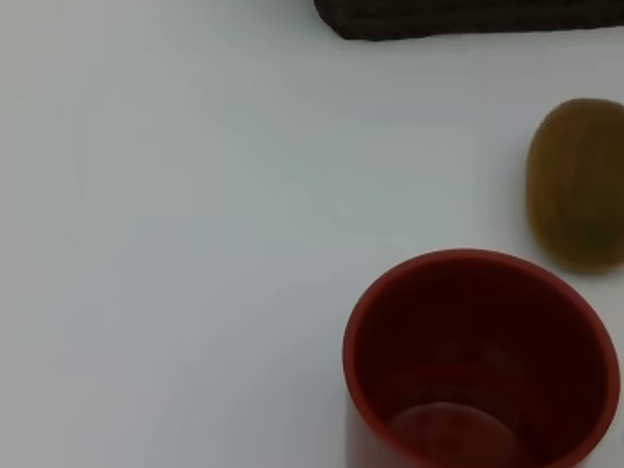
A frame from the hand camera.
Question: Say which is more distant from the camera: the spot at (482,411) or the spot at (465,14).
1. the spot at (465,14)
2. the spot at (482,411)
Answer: 1.

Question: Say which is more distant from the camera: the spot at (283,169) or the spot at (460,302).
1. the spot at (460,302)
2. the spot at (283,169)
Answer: 2.

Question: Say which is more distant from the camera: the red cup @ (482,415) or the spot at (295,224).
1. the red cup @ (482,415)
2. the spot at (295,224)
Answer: 2.

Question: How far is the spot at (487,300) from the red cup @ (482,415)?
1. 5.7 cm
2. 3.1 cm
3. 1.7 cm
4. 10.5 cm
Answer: 1.

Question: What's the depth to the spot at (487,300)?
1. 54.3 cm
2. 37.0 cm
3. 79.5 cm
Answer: 2.

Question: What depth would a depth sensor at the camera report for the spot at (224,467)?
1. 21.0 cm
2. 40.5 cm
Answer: 2.

